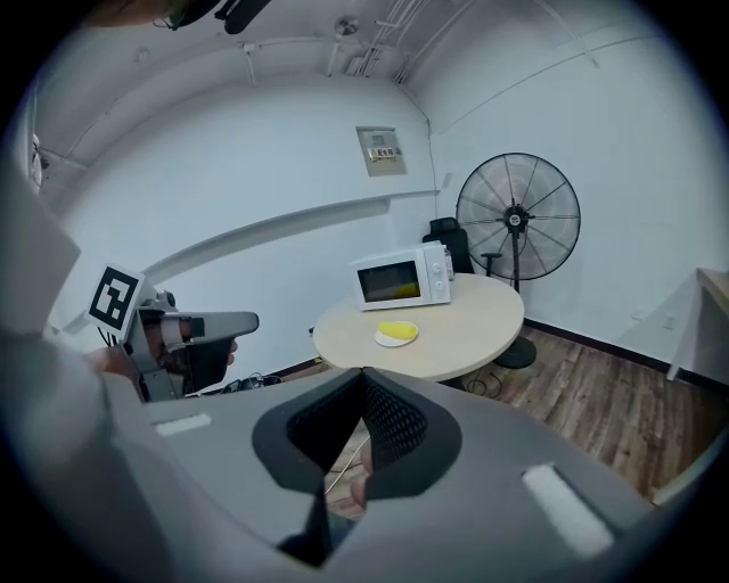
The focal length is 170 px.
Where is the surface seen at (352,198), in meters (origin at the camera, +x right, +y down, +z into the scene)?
(-0.104, -0.777, 1.430)

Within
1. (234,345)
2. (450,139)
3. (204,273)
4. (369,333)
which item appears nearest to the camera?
(234,345)

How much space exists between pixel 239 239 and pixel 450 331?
1.706 metres

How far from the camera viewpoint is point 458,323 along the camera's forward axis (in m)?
0.545

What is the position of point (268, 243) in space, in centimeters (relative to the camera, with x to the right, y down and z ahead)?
(-86.1, -38.6, 140.5)

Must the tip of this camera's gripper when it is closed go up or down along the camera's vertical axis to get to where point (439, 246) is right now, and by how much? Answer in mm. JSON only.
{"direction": "up", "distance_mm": 210}

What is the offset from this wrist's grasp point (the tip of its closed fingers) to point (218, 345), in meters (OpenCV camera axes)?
(-0.156, 0.014, 0.046)

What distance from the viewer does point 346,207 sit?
1.575 m

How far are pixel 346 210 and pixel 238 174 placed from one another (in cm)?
102.5

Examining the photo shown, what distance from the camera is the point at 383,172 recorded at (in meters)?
1.498

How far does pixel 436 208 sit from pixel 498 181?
1024mm

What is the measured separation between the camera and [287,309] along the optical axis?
1.540 meters

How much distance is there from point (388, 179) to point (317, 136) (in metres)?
0.787

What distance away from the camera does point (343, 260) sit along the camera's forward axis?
1643 mm

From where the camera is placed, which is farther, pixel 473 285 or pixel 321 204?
pixel 321 204

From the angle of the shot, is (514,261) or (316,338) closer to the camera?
(316,338)

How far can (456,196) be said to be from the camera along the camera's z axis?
1.571 m

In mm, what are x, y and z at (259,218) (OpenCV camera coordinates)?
(-855, -555, 1221)

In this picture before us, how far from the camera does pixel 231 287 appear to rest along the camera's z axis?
1.348 meters

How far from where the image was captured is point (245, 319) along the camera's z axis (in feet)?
0.561

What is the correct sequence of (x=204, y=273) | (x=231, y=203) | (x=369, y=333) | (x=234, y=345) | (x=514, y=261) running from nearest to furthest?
(x=234, y=345) < (x=369, y=333) < (x=514, y=261) < (x=231, y=203) < (x=204, y=273)

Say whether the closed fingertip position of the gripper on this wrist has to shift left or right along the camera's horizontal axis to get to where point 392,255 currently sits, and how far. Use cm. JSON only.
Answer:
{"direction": "right", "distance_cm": 12.6}

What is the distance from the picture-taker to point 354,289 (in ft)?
2.748

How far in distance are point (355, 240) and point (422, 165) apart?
3.673 feet

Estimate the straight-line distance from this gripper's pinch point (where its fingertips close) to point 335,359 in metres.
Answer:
0.476

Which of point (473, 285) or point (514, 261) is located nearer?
point (473, 285)

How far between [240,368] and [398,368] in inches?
71.55
